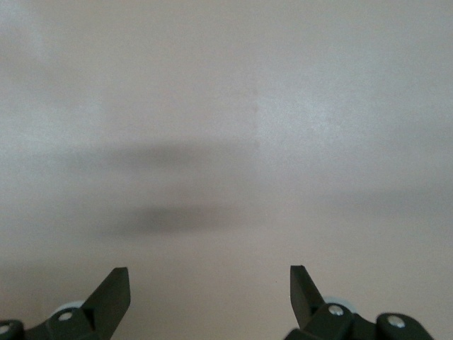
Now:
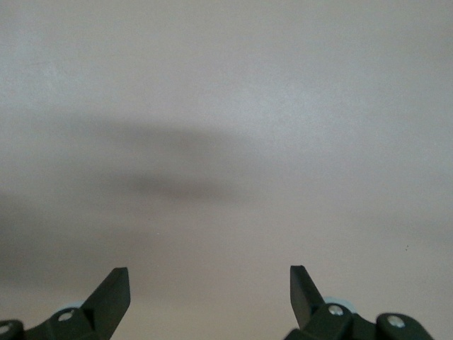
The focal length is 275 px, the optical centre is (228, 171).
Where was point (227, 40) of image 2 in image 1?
[339, 59]
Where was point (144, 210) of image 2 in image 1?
[272, 276]
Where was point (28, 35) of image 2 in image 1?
[109, 104]
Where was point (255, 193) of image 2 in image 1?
[400, 230]
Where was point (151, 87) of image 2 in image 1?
[258, 132]
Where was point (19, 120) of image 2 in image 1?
[110, 201]
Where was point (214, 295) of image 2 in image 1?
out of view
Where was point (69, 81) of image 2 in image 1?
[161, 146]
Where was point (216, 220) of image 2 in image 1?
[360, 271]
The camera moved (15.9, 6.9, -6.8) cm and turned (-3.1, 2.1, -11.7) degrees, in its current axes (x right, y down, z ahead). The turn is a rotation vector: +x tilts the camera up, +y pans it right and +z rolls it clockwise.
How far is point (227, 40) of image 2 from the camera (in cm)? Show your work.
Same point in image 1: (339, 59)
Lens distortion: small
Corrected for the turn = (339, 59) rotated by (3.1, -2.1, 11.7) degrees = (352, 68)
Disparity in x = 352 - 227 = 125 px
Pixels from centre = 352 - 228 = 124 px
Depth = (focal length * move right - pixels from centre * move ahead) / disparity = (275 * 15.9 - 124 * (-6.8)) / 125 = (4372.5 - (-843.2)) / 125 = 5215.7 / 125 = 41.7 cm
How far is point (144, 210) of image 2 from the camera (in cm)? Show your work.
Same point in image 1: (272, 276)
Lens distortion: small
Corrected for the turn = (272, 276) rotated by (3.1, -2.1, 11.7) degrees = (241, 265)
Disparity in x = 241 - 144 = 97 px
Pixels from centre = 241 - 228 = 13 px
Depth = (focal length * move right - pixels from centre * move ahead) / disparity = (275 * 15.9 - 13 * (-6.8)) / 97 = (4372.5 - (-88.4)) / 97 = 4460.9 / 97 = 46.0 cm
